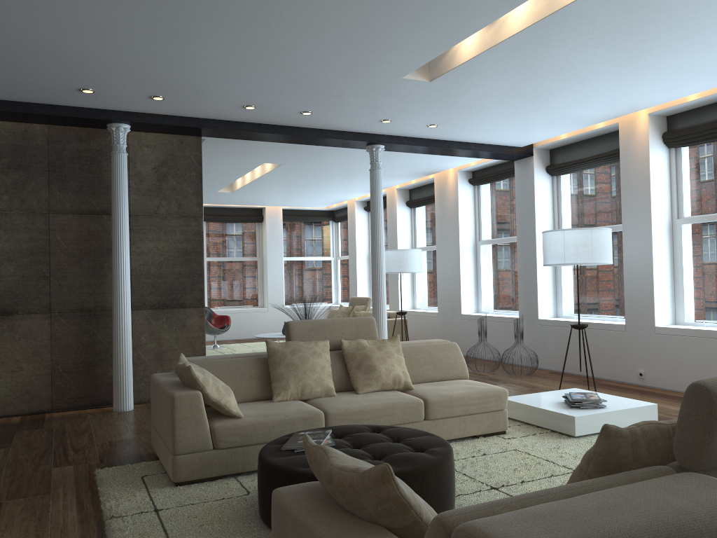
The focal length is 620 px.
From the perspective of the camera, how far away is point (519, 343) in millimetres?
7939

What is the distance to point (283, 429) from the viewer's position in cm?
406

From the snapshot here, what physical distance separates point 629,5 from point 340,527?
12.6 ft

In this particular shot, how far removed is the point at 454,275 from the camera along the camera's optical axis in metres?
10.2

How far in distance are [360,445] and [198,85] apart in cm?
358

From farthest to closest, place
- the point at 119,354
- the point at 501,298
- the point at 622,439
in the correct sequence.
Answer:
the point at 501,298 > the point at 119,354 > the point at 622,439

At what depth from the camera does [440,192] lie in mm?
10535

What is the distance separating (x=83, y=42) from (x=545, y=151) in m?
6.13

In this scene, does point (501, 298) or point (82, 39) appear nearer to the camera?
point (82, 39)

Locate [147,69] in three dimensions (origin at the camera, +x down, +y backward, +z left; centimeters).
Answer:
(-161, -501, 170)

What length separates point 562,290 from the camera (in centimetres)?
846

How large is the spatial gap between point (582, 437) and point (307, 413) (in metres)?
2.14

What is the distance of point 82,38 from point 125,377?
331 centimetres

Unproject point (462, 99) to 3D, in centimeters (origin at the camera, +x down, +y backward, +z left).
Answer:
(-166, -608, -102)

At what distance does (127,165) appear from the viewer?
6.36 meters

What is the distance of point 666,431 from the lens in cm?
189

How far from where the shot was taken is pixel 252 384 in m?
4.54

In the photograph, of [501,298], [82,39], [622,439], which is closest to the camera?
[622,439]

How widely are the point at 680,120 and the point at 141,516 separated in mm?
6508

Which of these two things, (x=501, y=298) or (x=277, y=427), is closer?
(x=277, y=427)

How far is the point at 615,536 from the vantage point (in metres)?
1.33

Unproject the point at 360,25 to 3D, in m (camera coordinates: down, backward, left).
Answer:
(-1.67, -4.26, -0.02)

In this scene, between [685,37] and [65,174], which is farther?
[65,174]
